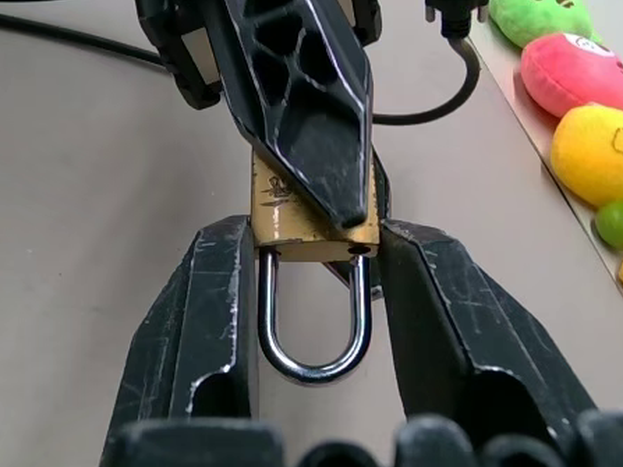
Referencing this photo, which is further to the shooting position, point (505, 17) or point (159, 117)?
point (505, 17)

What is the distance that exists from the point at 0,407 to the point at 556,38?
0.409 m

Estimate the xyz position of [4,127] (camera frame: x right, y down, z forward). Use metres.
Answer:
(-0.128, -0.044, 0.221)

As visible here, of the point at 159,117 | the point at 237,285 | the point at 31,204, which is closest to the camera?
the point at 237,285

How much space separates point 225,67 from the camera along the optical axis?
11.2 cm

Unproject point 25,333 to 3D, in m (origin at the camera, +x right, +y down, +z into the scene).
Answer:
(-0.096, 0.034, 0.181)

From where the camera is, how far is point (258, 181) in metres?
0.103

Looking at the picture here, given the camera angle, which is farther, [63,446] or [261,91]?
[63,446]

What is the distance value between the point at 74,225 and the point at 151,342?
16.2 cm

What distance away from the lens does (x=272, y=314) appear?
90mm

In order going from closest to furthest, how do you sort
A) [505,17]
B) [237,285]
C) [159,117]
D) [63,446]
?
[237,285], [63,446], [159,117], [505,17]

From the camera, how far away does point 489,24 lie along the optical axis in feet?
1.526

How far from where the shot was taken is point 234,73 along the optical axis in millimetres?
110

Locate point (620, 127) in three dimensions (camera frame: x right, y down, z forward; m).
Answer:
(0.193, -0.066, 0.353)

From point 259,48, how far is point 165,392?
0.072 meters

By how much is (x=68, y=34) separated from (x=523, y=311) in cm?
26.2

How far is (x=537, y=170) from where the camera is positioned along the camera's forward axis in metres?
0.364

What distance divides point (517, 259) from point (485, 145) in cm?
8.7

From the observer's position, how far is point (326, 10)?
11.2 cm

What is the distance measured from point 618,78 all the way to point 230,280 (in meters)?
0.400

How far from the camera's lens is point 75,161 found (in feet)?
0.743

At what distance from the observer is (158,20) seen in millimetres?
126

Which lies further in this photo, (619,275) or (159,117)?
(619,275)
